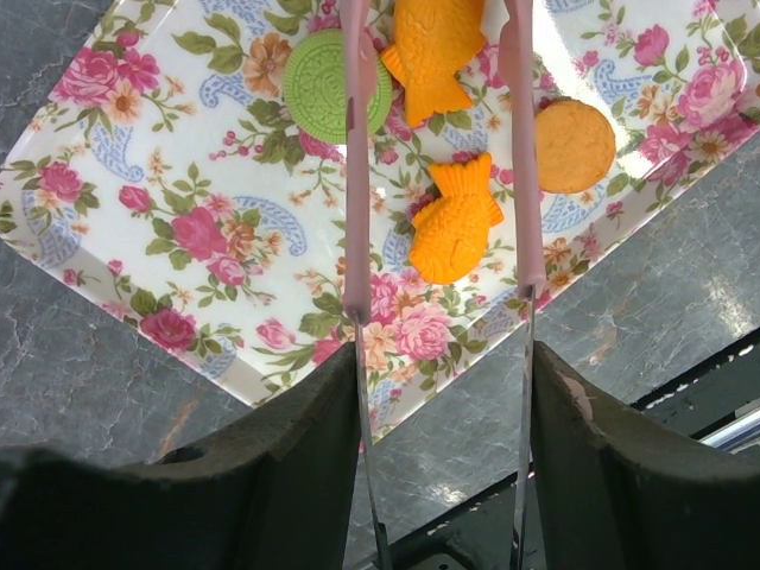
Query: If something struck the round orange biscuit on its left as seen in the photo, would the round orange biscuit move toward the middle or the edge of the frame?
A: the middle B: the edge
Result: B
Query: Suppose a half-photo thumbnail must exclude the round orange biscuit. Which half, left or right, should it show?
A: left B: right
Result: A
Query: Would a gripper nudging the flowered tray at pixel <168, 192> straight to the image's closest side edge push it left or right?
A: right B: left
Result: B
